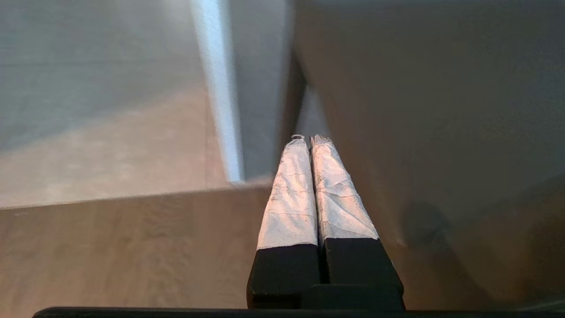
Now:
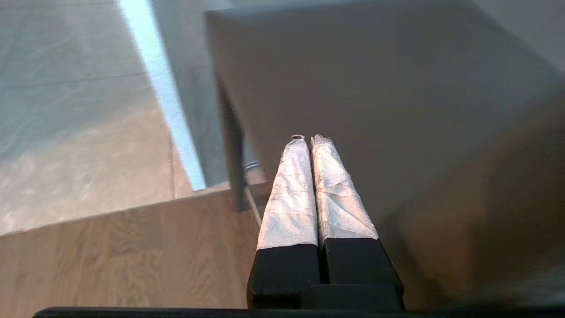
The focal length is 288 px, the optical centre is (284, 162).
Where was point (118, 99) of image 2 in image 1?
[161, 82]
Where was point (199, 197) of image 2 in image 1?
[233, 189]
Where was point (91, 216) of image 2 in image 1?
[127, 197]
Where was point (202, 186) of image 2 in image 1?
[237, 178]
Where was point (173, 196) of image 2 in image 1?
[207, 185]
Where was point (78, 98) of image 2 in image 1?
[123, 78]
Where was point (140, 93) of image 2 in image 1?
[182, 78]
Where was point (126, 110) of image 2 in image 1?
[167, 94]
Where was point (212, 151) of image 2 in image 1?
[249, 144]
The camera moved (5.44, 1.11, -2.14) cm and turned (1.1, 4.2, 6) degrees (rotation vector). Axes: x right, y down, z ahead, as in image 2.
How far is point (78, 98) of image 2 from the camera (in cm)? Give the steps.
Match in image 1: (123, 78)
Lens distortion: small
With the camera's turn undone = (123, 78) rotated by (-1.1, -4.2, -6) degrees = (87, 99)
Disparity in x = 87 - 78 = 9 px, too small to triangulate
Depth ≈ 109.3 cm
